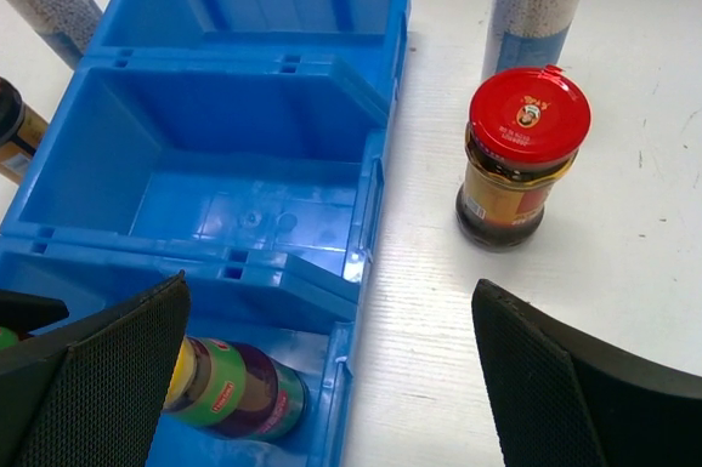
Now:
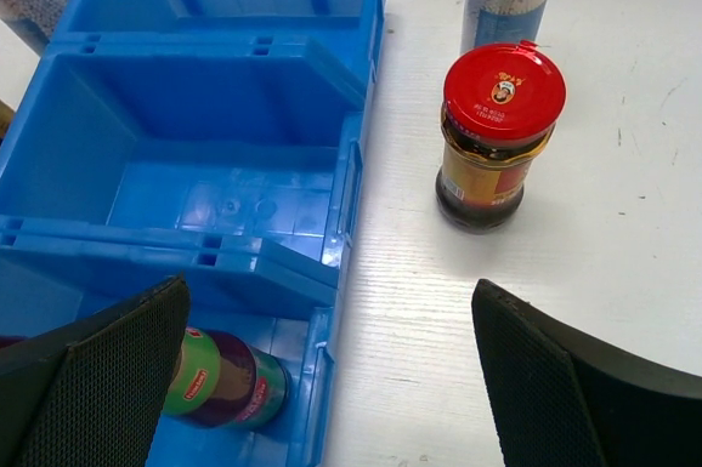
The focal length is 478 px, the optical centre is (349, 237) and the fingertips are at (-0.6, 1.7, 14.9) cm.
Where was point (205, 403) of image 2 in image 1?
[230, 415]
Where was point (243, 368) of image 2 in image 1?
[267, 381]
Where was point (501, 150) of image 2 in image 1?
[525, 172]
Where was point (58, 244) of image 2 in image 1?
[87, 253]
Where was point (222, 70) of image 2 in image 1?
[250, 87]
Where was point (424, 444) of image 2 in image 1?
[440, 462]
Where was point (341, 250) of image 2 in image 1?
[363, 266]
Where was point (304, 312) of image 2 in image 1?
[325, 326]
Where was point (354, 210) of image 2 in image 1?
[375, 226]
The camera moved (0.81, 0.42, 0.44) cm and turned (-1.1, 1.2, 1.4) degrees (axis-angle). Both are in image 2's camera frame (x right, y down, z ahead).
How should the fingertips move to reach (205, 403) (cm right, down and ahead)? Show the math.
In image 1: (230, 415)
Lens distortion: small
Corrected for the turn = (230, 415) rotated by (1.1, -1.2, -1.4) degrees = (224, 409)
Parallax in x = 224 - 205 = 19 px
Pixels from centre = 224 - 349 = -125 px
Depth = (focal length * move right - pixels from centre * move ahead) / parallax = (478 * 0.81 - (-125) * 0.44) / 19 = (387.18 - (-55)) / 19 = 442.18 / 19 = 23.3 cm
Right of the camera = (x - centre x) * depth / focal length = (205 - 349) * 23.3 / 478 = -7.0 cm
Down from the camera = (y - centre y) * depth / focal length = (403 - 237) * 23.3 / 478 = 8.1 cm
Offset = (right, down, depth) - fingertips = (-7.0, 8.1, 23.3) - (-0.6, 1.7, 14.9) = (-6.4, 6.4, 8.4) cm
Between the fingers? no
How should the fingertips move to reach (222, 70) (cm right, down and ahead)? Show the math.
In image 1: (250, 87)
Lens distortion: small
Corrected for the turn = (250, 87) rotated by (1.1, -1.2, -1.4) degrees = (235, 79)
Parallax in x = 235 - 222 = 13 px
Pixels from centre = 235 - 349 = -114 px
Depth = (focal length * move right - pixels from centre * move ahead) / parallax = (478 * 0.81 - (-114) * 0.44) / 13 = (387.18 - (-50.16)) / 13 = 437.34 / 13 = 33.6 cm
Right of the camera = (x - centre x) * depth / focal length = (222 - 349) * 33.6 / 478 = -8.9 cm
Down from the camera = (y - centre y) * depth / focal length = (70 - 237) * 33.6 / 478 = -11.7 cm
Offset = (right, down, depth) - fingertips = (-8.9, -11.7, 33.6) - (-0.6, 1.7, 14.9) = (-8.3, -13.4, 18.7) cm
Between the fingers? no
